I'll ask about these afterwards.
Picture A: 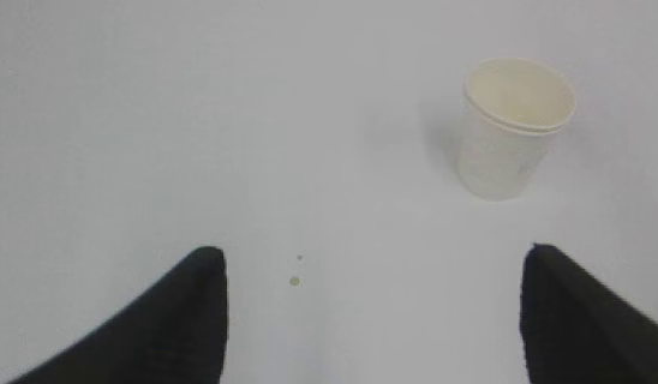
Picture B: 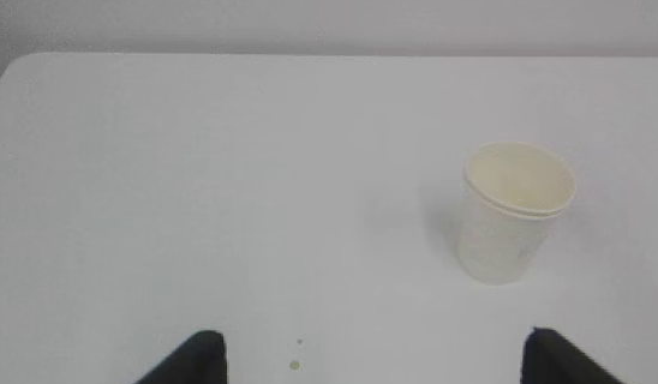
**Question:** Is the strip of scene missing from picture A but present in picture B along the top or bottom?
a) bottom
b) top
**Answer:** b

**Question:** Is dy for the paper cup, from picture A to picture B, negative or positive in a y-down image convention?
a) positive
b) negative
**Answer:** a

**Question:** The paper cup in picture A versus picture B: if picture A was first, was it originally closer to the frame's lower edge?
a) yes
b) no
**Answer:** b

